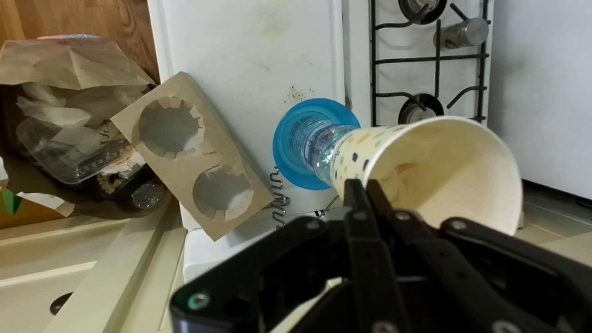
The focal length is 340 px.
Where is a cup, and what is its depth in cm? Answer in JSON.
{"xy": [438, 161], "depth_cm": 21.8}
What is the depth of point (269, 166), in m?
0.562
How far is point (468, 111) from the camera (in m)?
0.670
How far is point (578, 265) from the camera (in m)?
0.098
